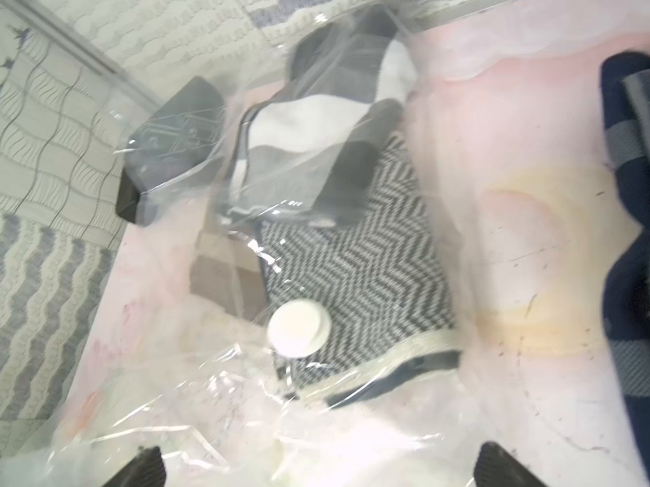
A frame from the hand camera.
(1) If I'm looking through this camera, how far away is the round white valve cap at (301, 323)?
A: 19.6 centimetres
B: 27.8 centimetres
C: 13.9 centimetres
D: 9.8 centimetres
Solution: B
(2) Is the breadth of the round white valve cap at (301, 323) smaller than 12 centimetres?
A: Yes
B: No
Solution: A
